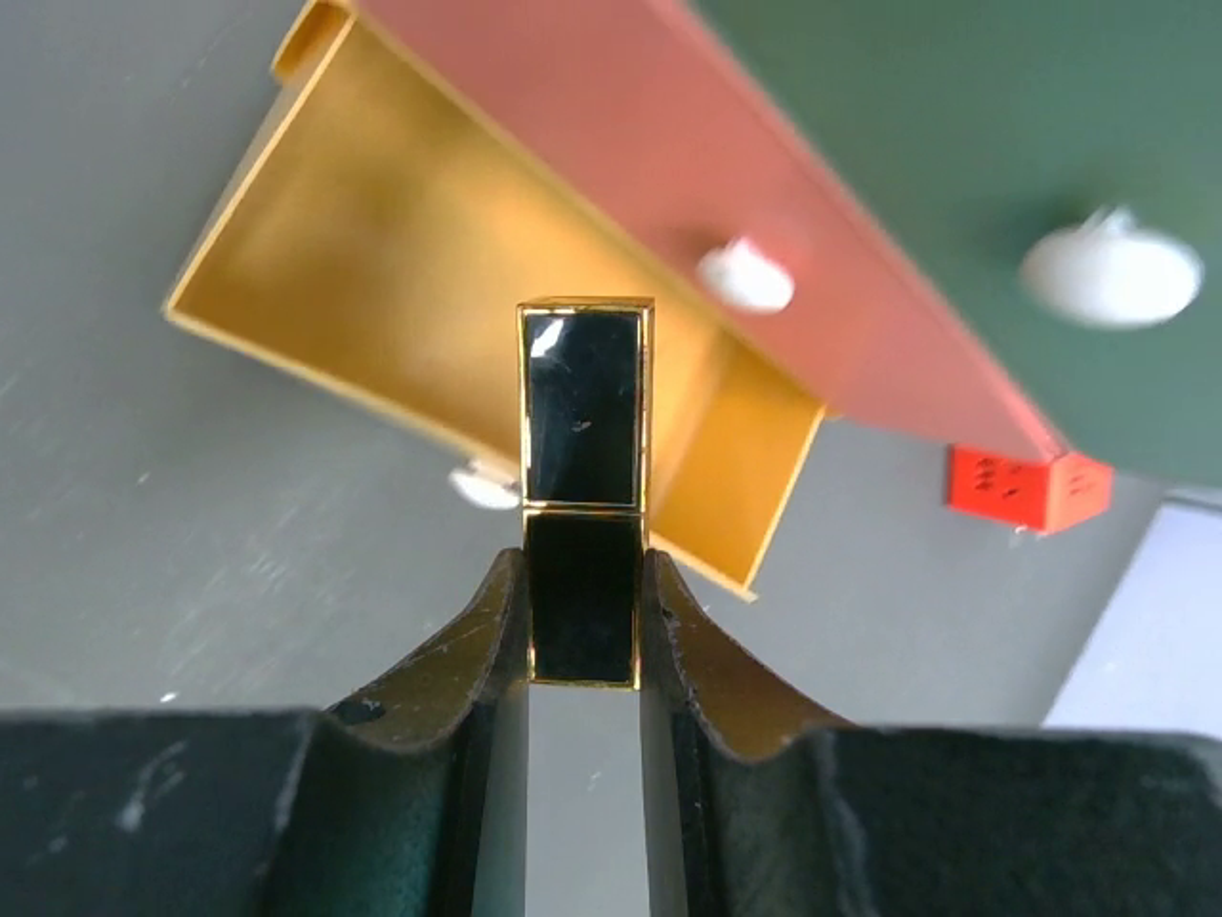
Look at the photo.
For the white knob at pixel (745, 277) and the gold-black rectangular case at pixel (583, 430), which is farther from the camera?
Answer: The white knob is further away.
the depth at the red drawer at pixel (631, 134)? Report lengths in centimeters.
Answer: It's about 14.1 centimeters away.
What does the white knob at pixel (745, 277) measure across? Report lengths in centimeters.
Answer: Just about 1.3 centimeters.
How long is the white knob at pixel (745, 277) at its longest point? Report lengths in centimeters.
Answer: Looks like 2.0 centimeters.
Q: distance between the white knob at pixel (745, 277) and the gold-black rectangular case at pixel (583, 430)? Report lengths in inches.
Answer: ~2.3 inches
